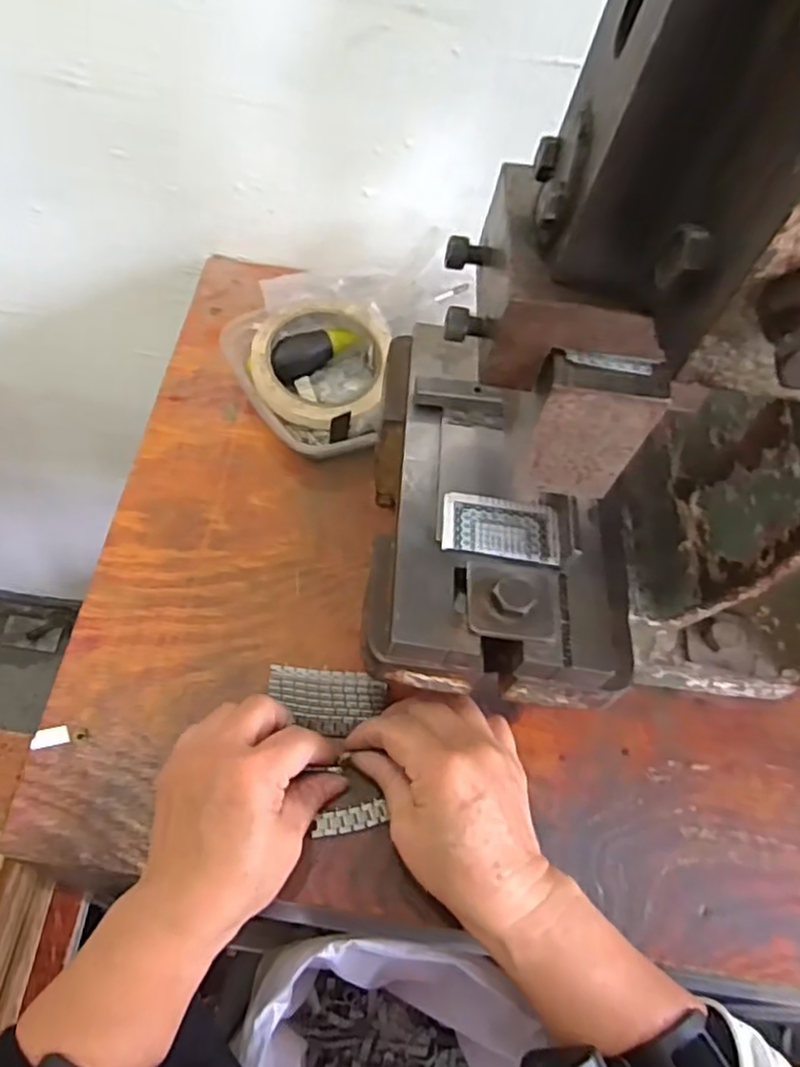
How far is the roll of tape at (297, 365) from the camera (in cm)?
48.3
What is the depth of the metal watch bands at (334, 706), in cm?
39.2
